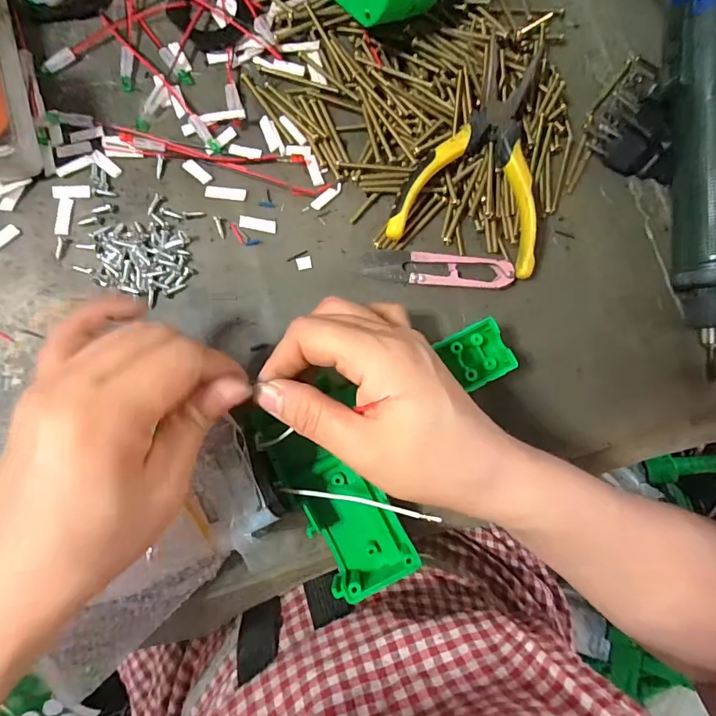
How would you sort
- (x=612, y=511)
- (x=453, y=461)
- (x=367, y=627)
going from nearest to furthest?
(x=453, y=461) → (x=612, y=511) → (x=367, y=627)

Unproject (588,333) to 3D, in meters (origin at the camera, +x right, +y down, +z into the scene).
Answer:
(0.158, -0.017, 0.303)

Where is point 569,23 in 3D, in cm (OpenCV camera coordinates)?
(15.9, -25.1, 33.2)

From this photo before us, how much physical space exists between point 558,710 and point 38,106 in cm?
42.9

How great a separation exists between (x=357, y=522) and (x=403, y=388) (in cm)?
12.6

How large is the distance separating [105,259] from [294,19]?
203mm

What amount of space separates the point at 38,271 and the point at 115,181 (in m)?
0.072

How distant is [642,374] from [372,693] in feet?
0.844

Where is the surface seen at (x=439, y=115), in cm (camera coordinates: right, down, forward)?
(5.5, -16.3, 29.7)

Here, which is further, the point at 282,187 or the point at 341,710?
the point at 282,187

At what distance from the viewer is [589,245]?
30.8 cm

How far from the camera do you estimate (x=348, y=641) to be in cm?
25.1

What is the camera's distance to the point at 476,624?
25.0 cm

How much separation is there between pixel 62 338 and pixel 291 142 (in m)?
0.191

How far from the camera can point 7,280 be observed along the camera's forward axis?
0.264 metres

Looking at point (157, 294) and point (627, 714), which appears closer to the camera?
point (627, 714)

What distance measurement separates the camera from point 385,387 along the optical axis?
173 millimetres

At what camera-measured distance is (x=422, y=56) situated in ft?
0.975

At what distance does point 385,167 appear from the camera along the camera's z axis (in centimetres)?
29.4

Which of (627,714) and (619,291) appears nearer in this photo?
(627,714)

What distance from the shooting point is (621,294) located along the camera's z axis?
1.015ft

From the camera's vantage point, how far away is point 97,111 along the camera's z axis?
282 millimetres

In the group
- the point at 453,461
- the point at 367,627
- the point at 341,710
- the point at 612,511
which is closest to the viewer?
the point at 453,461
